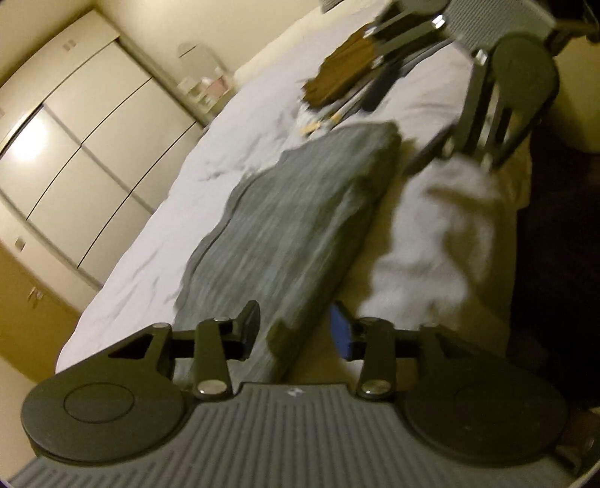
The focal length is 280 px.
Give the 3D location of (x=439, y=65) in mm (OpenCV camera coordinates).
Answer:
(197, -253, 310)

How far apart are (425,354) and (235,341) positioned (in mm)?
64

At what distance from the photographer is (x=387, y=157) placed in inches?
8.66

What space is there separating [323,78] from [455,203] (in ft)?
1.304

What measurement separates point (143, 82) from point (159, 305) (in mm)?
2576

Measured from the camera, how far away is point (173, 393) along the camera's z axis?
0.055m

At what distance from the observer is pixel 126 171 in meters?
2.100

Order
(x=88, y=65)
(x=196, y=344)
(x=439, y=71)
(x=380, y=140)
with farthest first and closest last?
(x=88, y=65)
(x=439, y=71)
(x=380, y=140)
(x=196, y=344)

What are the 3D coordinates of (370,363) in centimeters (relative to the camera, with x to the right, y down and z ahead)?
(1.9, 3.4, 7.2)

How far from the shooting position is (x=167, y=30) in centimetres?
160.8

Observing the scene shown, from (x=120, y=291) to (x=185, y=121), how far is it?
2.142 metres

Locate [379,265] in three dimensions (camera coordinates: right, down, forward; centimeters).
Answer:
(5.2, 1.5, 18.5)

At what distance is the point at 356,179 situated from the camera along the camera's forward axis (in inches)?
7.98

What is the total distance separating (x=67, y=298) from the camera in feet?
6.272

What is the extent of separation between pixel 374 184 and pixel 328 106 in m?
0.251

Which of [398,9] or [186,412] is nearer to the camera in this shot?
[186,412]

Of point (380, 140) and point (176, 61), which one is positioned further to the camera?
point (176, 61)

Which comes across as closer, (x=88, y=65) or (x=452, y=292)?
(x=452, y=292)

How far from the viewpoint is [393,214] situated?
20.5cm

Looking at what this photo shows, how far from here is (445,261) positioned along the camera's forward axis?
15.7 centimetres

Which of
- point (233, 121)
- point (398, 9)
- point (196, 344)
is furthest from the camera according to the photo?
point (233, 121)

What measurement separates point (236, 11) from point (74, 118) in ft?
5.590

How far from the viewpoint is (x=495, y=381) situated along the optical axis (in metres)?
0.053
